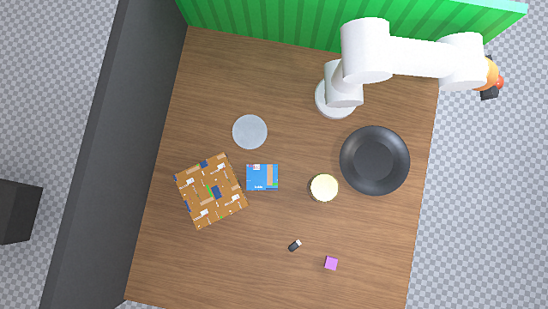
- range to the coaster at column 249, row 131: 118.5 cm.
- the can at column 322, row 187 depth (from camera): 106.3 cm.
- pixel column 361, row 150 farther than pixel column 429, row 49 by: 35.3 cm.
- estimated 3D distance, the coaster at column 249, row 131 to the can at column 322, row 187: 26.4 cm.
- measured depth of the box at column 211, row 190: 110.6 cm.
